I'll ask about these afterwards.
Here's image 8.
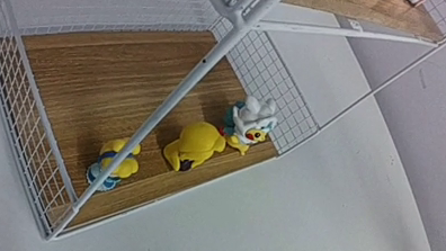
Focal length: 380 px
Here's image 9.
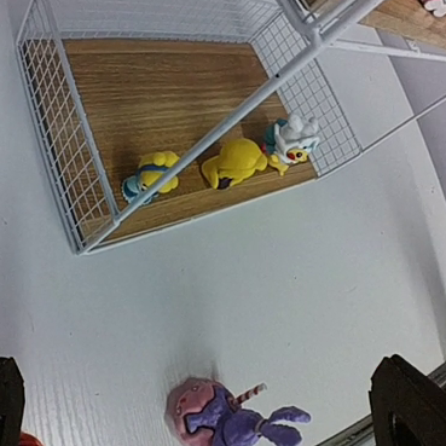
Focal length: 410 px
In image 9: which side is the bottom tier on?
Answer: left
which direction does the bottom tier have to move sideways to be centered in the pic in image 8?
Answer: right
